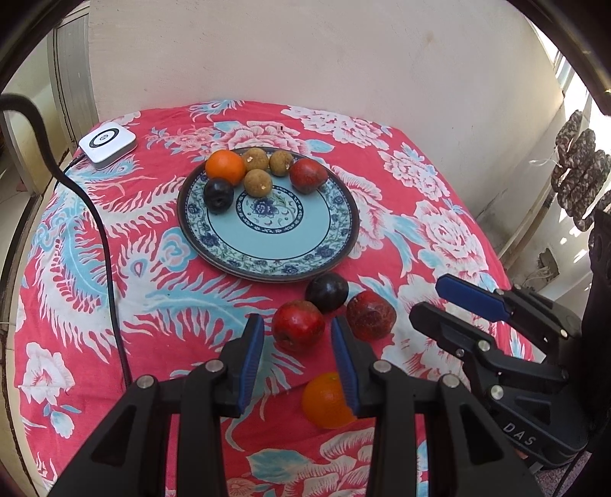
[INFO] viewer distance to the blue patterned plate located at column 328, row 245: 18 cm.
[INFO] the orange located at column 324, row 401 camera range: 10 cm.
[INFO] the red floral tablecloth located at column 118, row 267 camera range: 13 cm.
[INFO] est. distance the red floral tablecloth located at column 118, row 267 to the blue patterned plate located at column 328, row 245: 16 cm.
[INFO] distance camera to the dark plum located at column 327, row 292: 14 cm.
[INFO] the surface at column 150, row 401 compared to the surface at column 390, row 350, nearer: The surface at column 150, row 401.
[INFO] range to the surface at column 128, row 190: 17 cm.
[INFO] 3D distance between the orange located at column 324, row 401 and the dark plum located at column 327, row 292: 6 cm.
